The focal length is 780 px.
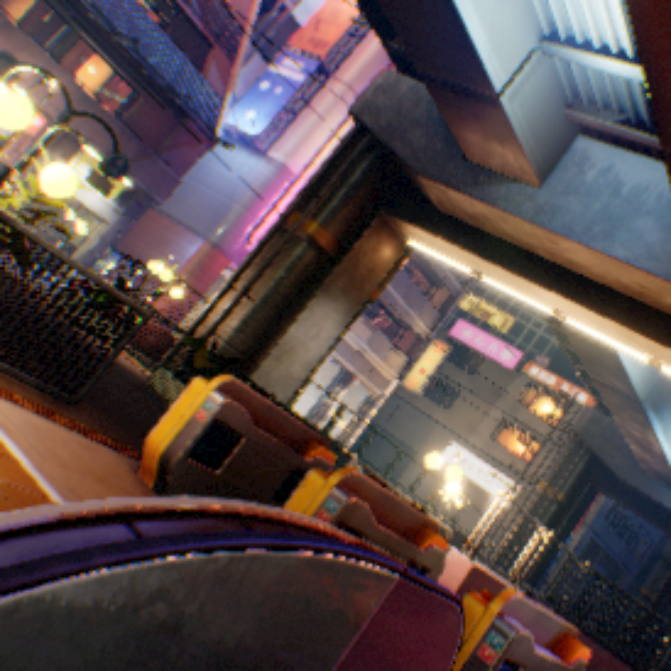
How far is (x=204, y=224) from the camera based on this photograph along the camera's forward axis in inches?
1360

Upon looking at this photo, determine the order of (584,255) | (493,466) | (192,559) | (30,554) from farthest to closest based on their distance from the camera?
(493,466)
(584,255)
(192,559)
(30,554)

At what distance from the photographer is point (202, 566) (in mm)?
3026

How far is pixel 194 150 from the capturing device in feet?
99.0

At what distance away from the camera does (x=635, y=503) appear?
112 ft

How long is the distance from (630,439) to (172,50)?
22193 mm

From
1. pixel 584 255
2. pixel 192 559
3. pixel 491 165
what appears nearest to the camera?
pixel 192 559

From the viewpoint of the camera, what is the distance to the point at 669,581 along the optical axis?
2165 inches

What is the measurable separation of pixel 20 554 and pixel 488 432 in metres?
50.4

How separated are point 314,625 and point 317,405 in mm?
42989

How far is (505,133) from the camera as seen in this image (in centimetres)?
1452

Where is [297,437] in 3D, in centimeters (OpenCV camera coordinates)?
(-33, 108, 862)

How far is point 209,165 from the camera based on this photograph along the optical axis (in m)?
36.3

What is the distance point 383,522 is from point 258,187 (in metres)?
28.3

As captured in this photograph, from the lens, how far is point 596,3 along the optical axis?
476 inches

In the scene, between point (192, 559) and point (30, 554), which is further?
point (192, 559)

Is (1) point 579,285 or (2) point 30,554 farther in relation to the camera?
(1) point 579,285

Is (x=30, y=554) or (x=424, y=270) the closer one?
(x=30, y=554)

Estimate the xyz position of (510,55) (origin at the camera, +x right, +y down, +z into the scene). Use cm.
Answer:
(310, -488, 1326)

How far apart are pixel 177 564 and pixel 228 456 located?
4.93 m

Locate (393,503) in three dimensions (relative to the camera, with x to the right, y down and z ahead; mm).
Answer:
(570, 1512, 7106)

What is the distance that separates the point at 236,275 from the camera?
1902 cm

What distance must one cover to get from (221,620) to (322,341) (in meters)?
16.6
